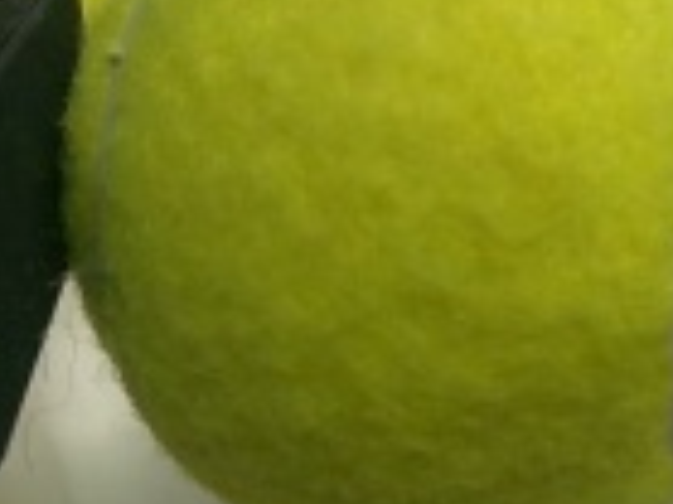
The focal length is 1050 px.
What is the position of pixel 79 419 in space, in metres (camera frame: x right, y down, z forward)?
(-0.046, 0.029, 0.193)

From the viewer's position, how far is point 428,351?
0.062m

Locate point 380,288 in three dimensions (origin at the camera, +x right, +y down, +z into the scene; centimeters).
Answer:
(0.3, 0.2, 6.2)

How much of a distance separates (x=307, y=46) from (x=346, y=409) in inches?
0.86

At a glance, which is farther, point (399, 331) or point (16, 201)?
point (16, 201)

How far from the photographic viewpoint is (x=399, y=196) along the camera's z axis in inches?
2.37

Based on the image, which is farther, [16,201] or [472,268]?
[16,201]

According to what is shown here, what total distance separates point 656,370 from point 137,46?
39 millimetres

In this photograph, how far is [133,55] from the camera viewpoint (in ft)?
0.230

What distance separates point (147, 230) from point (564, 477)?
0.100ft

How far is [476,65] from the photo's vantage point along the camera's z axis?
5.9 cm

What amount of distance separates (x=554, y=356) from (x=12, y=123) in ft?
0.148

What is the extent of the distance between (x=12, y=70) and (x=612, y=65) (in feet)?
0.154

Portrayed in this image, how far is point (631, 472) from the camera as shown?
0.069 meters

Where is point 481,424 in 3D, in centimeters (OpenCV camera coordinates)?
(0.9, 1.0, 6.4)

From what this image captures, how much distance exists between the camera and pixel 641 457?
0.068 meters

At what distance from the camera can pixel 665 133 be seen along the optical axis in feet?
0.198

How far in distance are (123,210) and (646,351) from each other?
1.35 inches

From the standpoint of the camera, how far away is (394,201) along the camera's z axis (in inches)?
2.38

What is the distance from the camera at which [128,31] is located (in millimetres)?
72
